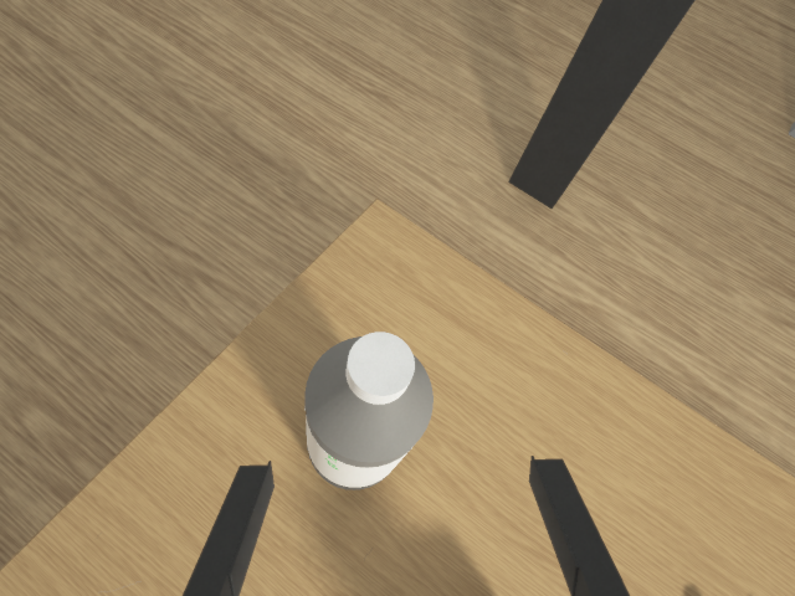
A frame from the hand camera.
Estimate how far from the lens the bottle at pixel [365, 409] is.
Approximately 226 mm.
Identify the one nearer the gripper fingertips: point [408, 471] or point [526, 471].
The nearer one: point [408, 471].
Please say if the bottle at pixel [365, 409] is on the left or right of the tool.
That's left.
